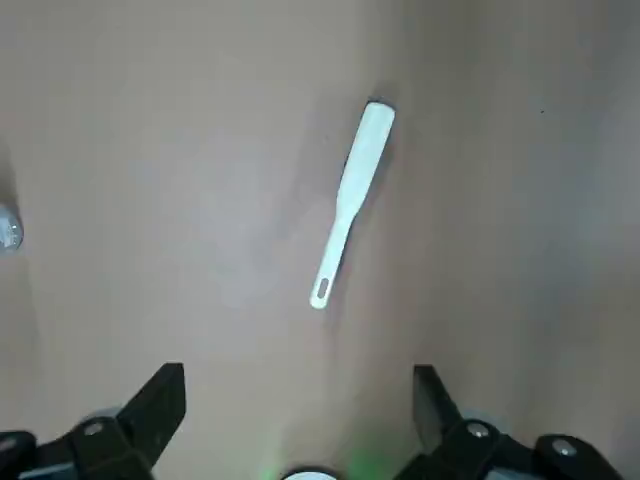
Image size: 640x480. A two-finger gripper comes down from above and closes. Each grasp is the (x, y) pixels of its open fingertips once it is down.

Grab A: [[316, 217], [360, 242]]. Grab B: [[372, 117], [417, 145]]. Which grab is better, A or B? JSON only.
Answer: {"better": "A", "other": "finger_hits_object"}

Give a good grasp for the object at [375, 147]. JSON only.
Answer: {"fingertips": [[328, 196], [365, 209]]}

